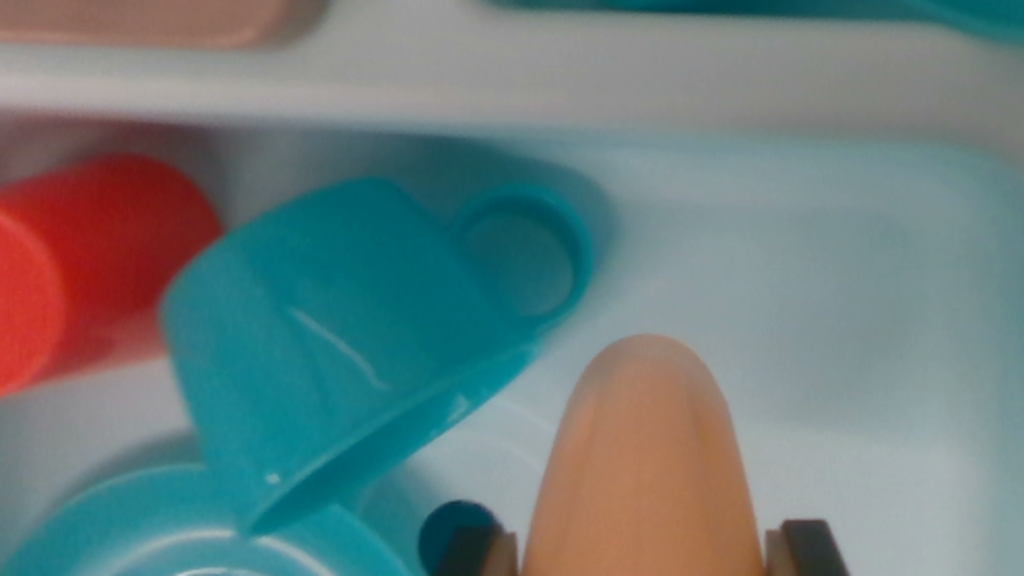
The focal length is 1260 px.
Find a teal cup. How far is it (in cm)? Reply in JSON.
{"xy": [345, 323], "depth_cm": 19.9}
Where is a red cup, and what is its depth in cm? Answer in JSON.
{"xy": [85, 244], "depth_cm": 20.3}
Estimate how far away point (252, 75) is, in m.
0.180
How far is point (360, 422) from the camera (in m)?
0.192
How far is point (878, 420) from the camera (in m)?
0.240
